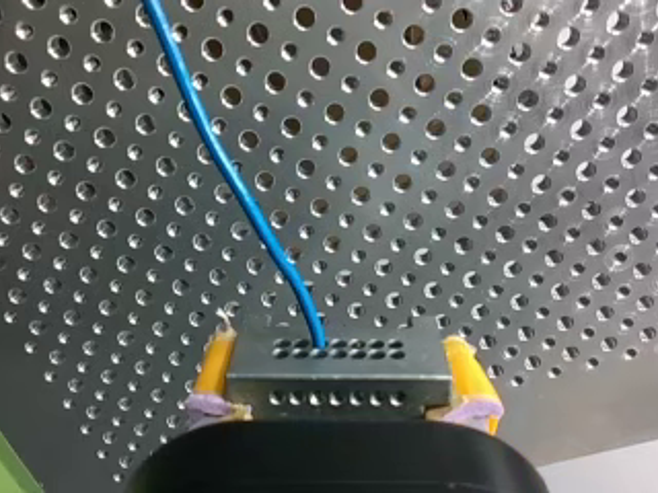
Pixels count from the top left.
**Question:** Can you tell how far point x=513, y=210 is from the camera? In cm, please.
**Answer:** About 29.2 cm

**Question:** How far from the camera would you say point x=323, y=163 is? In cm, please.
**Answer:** About 28.2 cm

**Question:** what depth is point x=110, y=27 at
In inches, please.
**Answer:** About 10.2 in

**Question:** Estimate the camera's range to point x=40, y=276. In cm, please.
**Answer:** About 30.9 cm

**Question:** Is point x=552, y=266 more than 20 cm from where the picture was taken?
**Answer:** Yep

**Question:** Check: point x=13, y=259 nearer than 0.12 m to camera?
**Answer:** Nope

